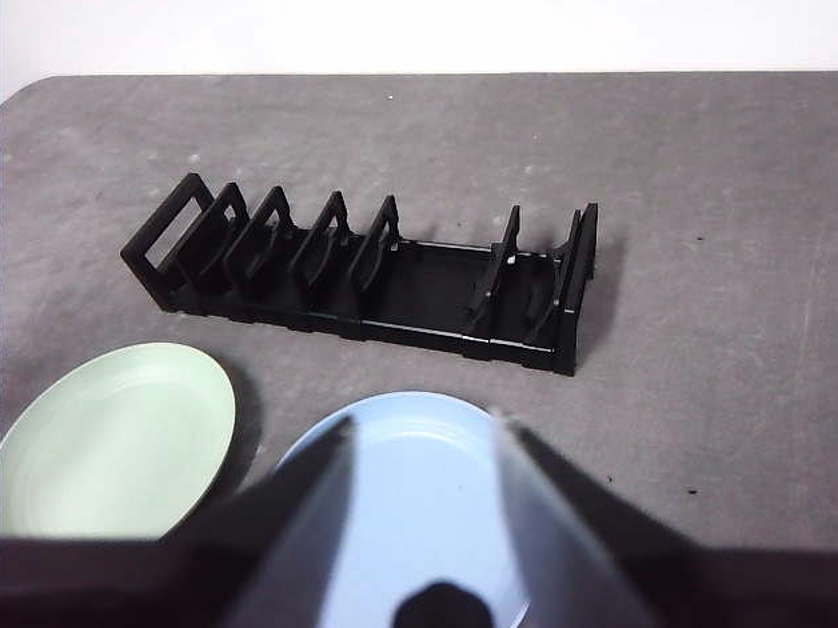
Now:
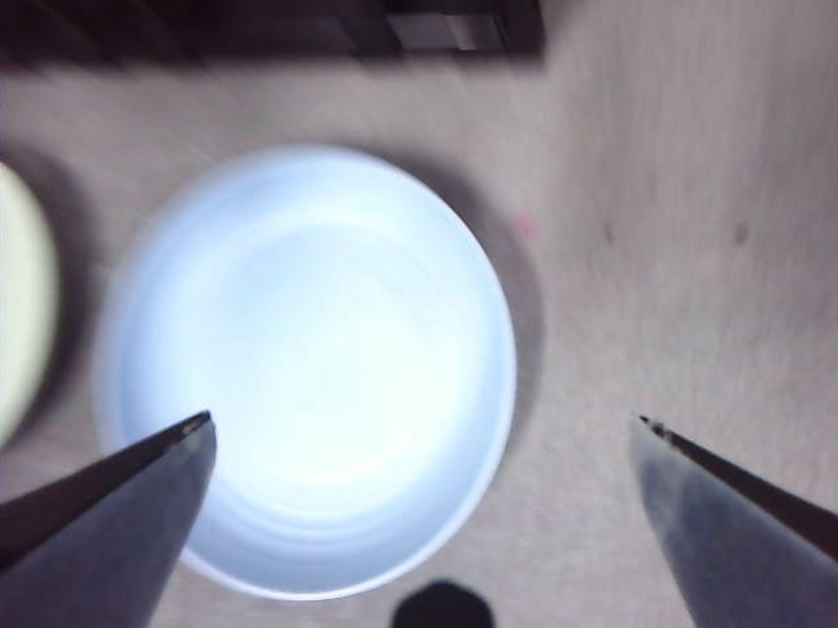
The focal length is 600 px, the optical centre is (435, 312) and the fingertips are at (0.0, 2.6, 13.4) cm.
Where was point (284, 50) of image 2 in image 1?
[422, 342]
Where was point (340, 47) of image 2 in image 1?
[457, 347]
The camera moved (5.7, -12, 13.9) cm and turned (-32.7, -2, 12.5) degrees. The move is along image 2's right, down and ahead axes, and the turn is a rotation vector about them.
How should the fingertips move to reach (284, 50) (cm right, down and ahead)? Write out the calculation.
In image 1: (422, 342)
Lens distortion: small
Without the rotation = (422, 342) rotated by (32.7, 2, -12.5) degrees = (409, -29)
Shift in x = 409 - 284 = 125 px
Pixels from centre = 409 - 435 = -26 px
Depth = (focal length * move right - pixels from centre * move ahead) / shift = (600 * 5.7 - (-26) * 13.9) / 125 = (3420 - (-361.4)) / 125 = 3781.4 / 125 = 30.3 cm
Right of the camera = (x - centre x) * depth / focal length = (284 - 435) * 30.3 / 600 = -7.6 cm
Down from the camera = (y - centre y) * depth / focal length = (50 - 312) * 30.3 / 600 = -13.2 cm
Offset = (right, down, depth) - fingertips = (-7.6, -13.2, 30.3) - (0.0, 2.6, 13.4) = (-7.6, -15.8, 16.9) cm
Would the fingertips close on that exact spot? no
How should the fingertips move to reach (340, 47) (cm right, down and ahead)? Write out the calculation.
In image 1: (457, 347)
Lens distortion: small
Without the rotation = (457, 347) rotated by (32.7, 2, -12.5) degrees = (449, -32)
Shift in x = 449 - 340 = 109 px
Pixels from centre = 449 - 435 = 14 px
Depth = (focal length * move right - pixels from centre * move ahead) / shift = (600 * 5.7 - 14 * 13.9) / 109 = (3420 - 194.6) / 109 = 3225.4 / 109 = 29.6 cm
Right of the camera = (x - centre x) * depth / focal length = (340 - 435) * 29.6 / 600 = -4.7 cm
Down from the camera = (y - centre y) * depth / focal length = (47 - 312) * 29.6 / 600 = -13.1 cm
Offset = (right, down, depth) - fingertips = (-4.7, -13.1, 29.6) - (0.0, 2.6, 13.4) = (-4.7, -15.7, 16.2) cm
Would the fingertips close on that exact spot? no
